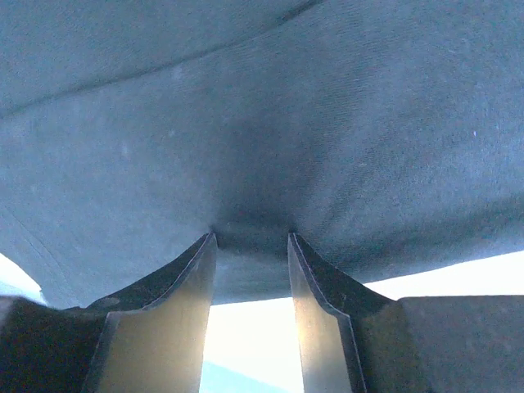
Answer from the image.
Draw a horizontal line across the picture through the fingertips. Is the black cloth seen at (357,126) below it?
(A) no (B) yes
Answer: (A) no
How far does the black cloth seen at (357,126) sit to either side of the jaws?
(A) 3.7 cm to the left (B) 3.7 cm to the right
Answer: (B) 3.7 cm to the right
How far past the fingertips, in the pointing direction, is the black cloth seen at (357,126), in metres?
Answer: 0.006 m.
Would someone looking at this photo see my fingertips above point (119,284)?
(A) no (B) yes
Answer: (B) yes
